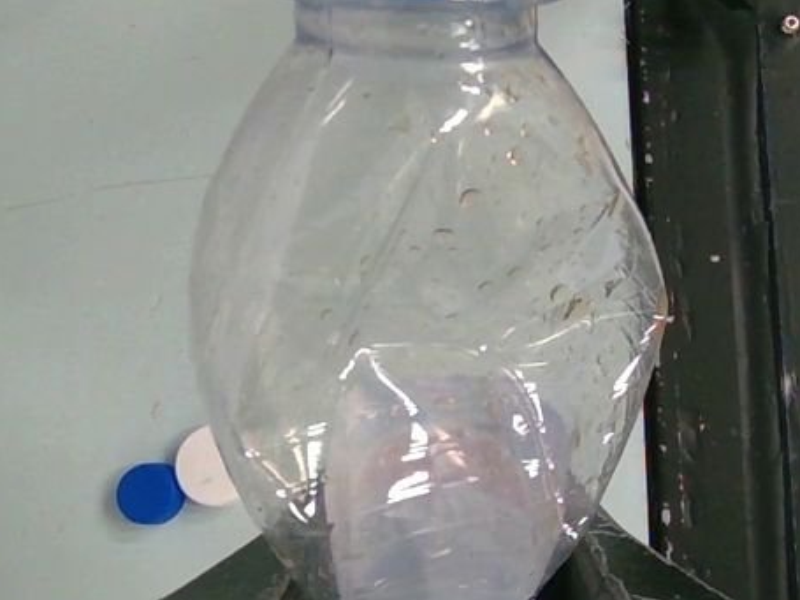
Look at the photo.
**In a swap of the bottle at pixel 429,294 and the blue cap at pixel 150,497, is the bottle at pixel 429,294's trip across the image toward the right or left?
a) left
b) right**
a

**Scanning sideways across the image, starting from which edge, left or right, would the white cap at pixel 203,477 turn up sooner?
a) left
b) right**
a

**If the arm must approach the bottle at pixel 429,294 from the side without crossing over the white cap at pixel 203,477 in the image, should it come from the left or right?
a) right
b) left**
a

